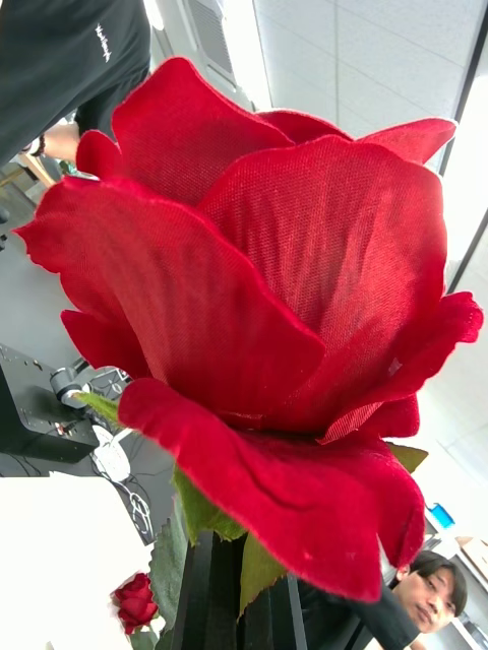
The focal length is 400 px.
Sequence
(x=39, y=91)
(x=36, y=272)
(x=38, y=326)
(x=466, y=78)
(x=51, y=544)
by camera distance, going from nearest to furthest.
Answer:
1. (x=39, y=91)
2. (x=51, y=544)
3. (x=466, y=78)
4. (x=38, y=326)
5. (x=36, y=272)

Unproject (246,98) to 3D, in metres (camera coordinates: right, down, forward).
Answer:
(0.046, -2.190, 3.805)

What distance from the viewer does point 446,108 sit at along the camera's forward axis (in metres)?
2.17

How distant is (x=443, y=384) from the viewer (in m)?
3.96

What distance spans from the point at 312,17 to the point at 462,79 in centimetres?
113.9

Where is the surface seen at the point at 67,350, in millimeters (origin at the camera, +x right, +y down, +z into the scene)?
(-1545, 229, 3528)

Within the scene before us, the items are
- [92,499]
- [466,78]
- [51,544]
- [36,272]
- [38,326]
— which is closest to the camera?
[51,544]

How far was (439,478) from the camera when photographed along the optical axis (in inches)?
187.78

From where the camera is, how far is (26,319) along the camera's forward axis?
3.17m

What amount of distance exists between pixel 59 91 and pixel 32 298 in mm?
3387

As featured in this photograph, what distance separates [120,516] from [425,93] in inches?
100.41

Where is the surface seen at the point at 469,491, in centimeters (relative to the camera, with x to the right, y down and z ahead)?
(268.1, 196.2, 465.5)

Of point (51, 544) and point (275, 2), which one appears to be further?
point (275, 2)

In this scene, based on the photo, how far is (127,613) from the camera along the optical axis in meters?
0.68

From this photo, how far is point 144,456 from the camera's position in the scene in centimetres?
344.1

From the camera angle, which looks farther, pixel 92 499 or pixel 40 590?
pixel 92 499

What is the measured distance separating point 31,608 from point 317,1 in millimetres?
3161

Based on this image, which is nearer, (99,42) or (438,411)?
(99,42)

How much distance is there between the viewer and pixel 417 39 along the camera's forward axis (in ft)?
6.80

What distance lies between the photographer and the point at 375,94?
249.2 cm

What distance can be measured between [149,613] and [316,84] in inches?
128.40

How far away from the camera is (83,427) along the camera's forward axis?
8.081ft

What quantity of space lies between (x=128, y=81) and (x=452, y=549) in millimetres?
5322
